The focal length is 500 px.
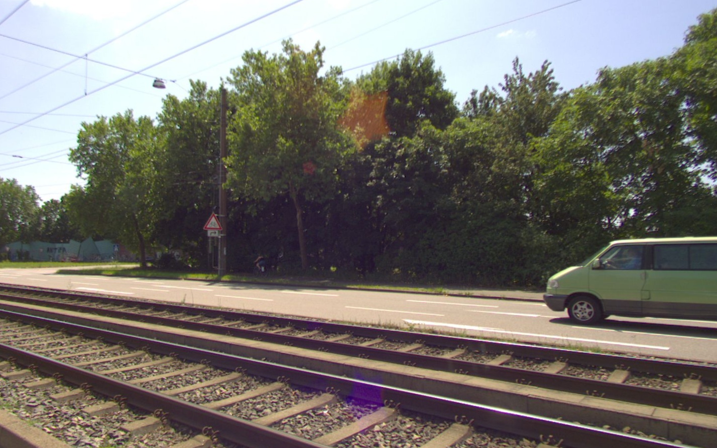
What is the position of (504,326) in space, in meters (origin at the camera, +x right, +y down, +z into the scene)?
(2.96, 2.06, 10.58)

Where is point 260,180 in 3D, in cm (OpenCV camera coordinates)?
(-575, -249, 2897)

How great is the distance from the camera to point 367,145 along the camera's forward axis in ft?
96.6

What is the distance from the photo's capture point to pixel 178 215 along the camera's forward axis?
1720 inches

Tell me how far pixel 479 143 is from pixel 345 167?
869 cm

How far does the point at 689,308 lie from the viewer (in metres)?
10.4

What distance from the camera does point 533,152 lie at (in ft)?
77.6

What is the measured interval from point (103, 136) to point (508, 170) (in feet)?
123

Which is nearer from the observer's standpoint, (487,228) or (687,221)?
(687,221)

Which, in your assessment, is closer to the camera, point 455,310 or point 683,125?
point 455,310

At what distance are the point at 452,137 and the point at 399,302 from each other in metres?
12.0

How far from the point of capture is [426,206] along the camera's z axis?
85.1ft

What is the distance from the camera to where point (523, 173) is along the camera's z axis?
24.4m

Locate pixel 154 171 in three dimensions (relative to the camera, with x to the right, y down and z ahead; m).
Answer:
(-16.20, -4.09, 38.46)

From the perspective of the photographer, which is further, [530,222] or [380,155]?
[380,155]

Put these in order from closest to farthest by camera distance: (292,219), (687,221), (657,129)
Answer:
(687,221), (657,129), (292,219)

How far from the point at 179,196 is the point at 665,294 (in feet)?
115

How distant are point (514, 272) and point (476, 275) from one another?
5.67ft

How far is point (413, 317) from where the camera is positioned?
12.2 metres

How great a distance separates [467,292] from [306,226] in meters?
16.8

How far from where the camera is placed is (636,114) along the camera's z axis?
782 inches

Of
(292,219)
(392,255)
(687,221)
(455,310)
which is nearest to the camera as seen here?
(455,310)

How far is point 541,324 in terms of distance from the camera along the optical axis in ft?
36.6
